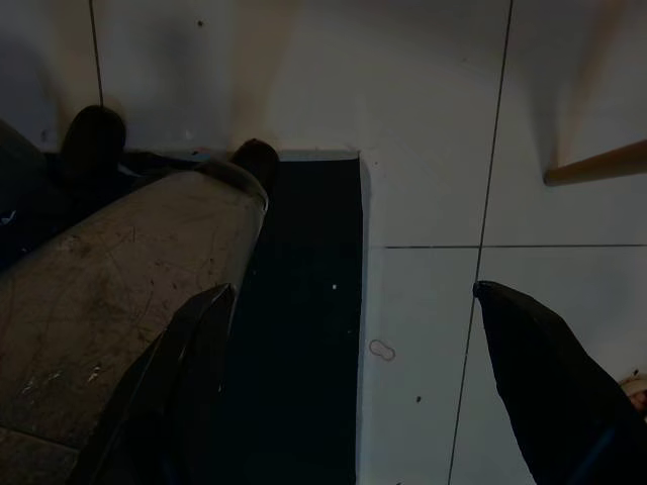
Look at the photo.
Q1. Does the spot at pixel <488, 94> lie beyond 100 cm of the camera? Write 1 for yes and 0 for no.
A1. 0

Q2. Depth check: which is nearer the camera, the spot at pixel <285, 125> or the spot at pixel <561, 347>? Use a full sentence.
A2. Between the spot at pixel <285, 125> and the spot at pixel <561, 347>, the lens is nearest to the spot at pixel <561, 347>.

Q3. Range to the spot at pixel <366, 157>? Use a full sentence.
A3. From the viewpoint of this photo, the spot at pixel <366, 157> is 64.4 cm away.

